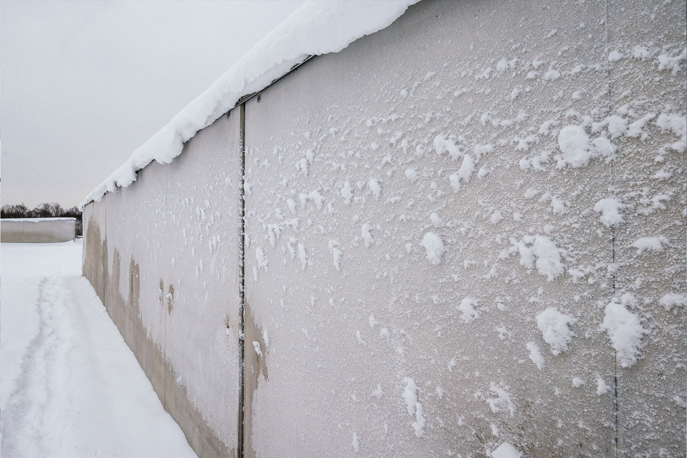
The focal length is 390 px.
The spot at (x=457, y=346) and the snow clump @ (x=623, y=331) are 41 cm apart.
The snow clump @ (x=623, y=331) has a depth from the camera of 85 cm.
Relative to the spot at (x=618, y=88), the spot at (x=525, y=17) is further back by 14 cm.
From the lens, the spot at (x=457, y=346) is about 113 cm away.
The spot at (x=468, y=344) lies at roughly 110 cm from the camera.
